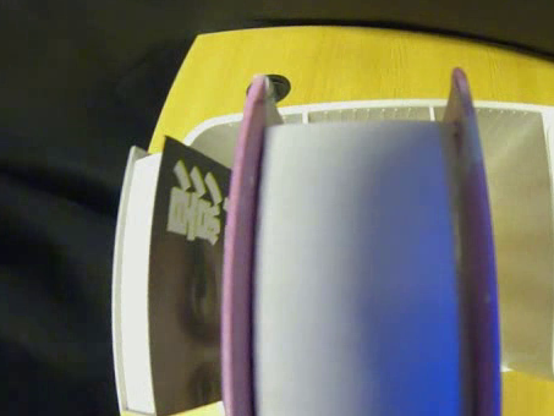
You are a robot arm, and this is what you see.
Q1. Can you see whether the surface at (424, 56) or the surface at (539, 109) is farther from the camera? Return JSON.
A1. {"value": "surface at (424, 56)"}

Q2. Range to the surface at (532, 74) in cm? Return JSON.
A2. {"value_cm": 42.6}

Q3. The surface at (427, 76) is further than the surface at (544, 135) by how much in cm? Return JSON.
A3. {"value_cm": 21.9}

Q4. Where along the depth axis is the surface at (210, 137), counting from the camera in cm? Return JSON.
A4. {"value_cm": 29.0}

